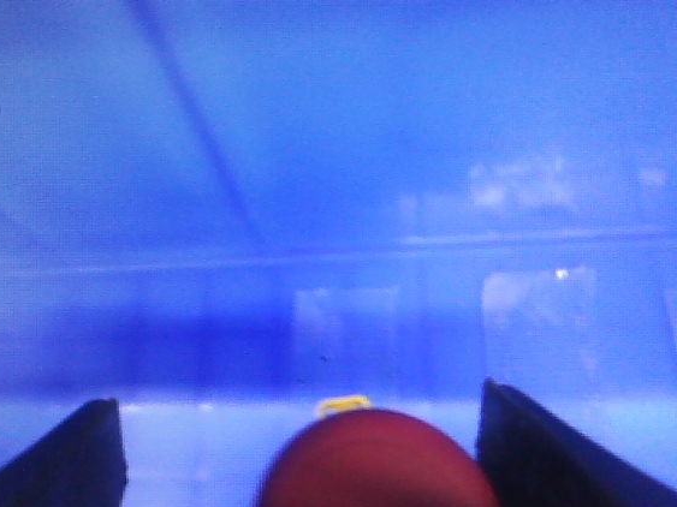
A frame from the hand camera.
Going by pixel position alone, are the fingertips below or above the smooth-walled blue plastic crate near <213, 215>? Below
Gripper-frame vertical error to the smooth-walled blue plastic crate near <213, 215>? 34mm up
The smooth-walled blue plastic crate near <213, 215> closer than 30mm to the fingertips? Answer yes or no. No
